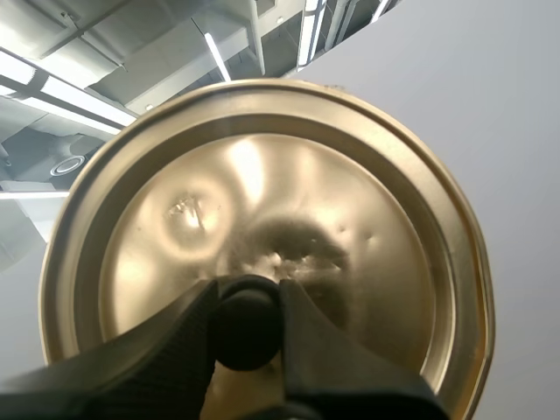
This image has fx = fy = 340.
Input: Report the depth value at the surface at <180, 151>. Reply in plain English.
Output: The camera sees the surface at <180, 151> at a depth of 13.9 centimetres.
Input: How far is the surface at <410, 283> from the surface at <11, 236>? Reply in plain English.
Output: The surface at <410, 283> and the surface at <11, 236> sit about 315.2 centimetres from each other.
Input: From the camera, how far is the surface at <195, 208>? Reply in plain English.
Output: The photo places the surface at <195, 208> at a depth of 14.0 centimetres.
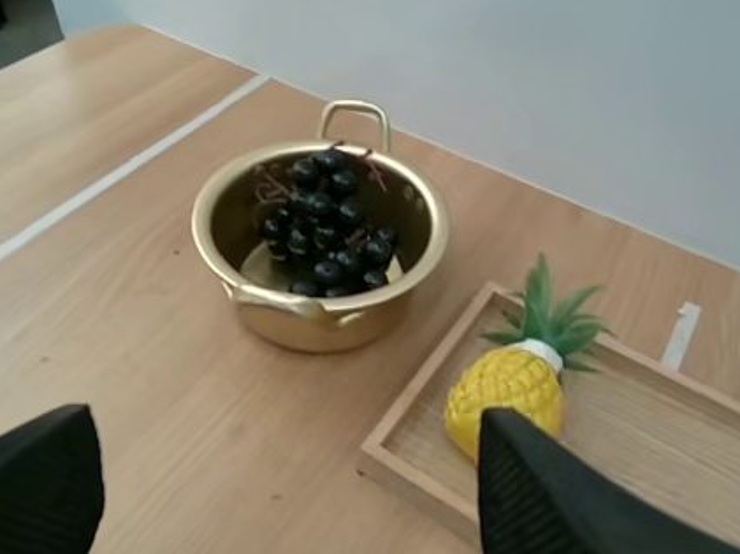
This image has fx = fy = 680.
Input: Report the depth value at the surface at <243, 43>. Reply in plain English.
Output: The camera sees the surface at <243, 43> at a depth of 67.9 centimetres.
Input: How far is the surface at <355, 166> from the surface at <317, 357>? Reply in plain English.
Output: The surface at <355, 166> and the surface at <317, 357> sit about 14.1 centimetres from each other.
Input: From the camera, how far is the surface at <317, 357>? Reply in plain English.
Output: The photo places the surface at <317, 357> at a depth of 45.1 centimetres.
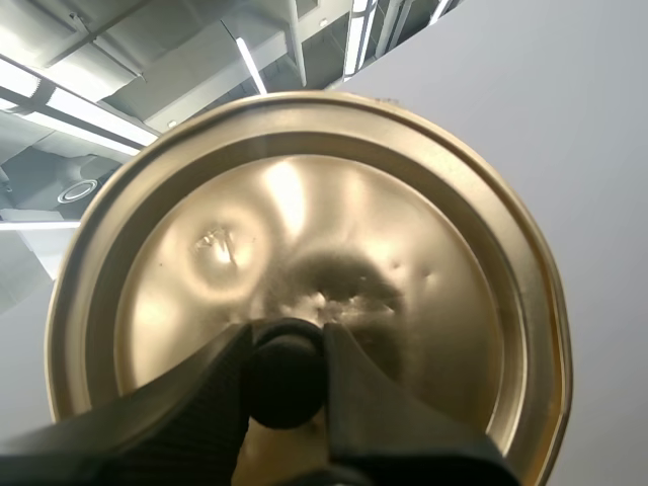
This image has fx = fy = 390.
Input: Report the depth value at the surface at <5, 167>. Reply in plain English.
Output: The camera sees the surface at <5, 167> at a depth of 262.1 centimetres.
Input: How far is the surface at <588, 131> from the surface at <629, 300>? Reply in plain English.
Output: The surface at <588, 131> and the surface at <629, 300> sit about 17.9 centimetres from each other.
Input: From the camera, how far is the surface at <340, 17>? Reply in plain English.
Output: The photo places the surface at <340, 17> at a depth of 350.6 centimetres.
